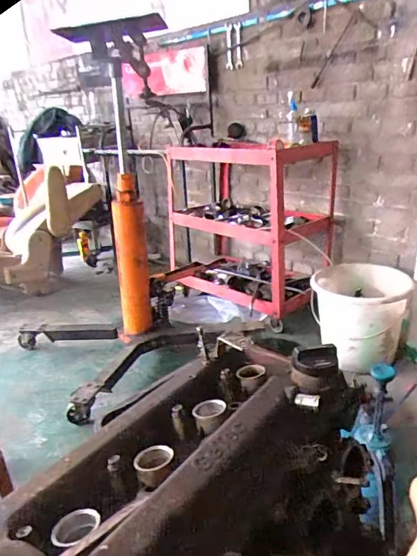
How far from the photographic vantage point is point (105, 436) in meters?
0.420

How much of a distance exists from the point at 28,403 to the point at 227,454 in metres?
1.326

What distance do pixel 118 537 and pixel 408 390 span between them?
4.806ft

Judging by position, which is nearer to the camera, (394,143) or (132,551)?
(132,551)

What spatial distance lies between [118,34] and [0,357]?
1367 mm

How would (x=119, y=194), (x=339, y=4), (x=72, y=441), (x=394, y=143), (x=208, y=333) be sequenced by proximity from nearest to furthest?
(x=72, y=441), (x=119, y=194), (x=208, y=333), (x=394, y=143), (x=339, y=4)

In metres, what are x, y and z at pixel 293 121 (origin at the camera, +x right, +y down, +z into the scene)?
(0.394, -0.727, 2.035)

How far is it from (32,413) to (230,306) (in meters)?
1.084

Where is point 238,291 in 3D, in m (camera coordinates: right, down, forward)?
(0.155, 0.071, 2.273)

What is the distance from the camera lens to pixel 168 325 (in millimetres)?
1931

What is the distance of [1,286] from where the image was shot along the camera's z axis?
7.602ft

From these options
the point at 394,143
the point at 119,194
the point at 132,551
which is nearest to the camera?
the point at 132,551

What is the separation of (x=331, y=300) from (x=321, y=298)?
1.68 inches

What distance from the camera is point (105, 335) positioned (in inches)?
75.22

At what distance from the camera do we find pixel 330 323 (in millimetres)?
1639

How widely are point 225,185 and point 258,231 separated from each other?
3.055 ft

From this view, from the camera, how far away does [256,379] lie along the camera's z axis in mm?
526

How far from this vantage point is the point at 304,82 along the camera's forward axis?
246.3cm

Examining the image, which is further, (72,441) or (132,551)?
(72,441)

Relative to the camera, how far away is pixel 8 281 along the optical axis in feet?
7.596

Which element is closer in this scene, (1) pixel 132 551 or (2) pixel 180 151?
(1) pixel 132 551

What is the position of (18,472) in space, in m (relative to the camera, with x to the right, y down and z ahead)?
(-0.517, 0.530, 1.195)

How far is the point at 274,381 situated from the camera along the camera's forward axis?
0.489 m
